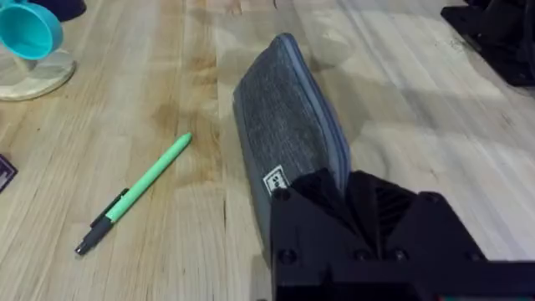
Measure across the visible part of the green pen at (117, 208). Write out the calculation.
True span ≈ 14.1 cm
Opposite edges: (76, 253), (185, 134)
Apparent span = sqrt((185 - 76)^2 + (253 - 134)^2) = 161 px
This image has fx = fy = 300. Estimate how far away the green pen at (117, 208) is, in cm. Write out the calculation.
Distance from the camera = focal length * true span / apparent span = 300 * 14.1 / 161 = 26.3 cm
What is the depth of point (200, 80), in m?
0.386
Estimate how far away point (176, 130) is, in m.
0.332
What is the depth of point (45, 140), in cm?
31.7
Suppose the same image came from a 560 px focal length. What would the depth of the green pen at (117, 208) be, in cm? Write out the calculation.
Distance from the camera = focal length * true span / apparent span = 560 * 14.1 / 161 = 49.0 cm
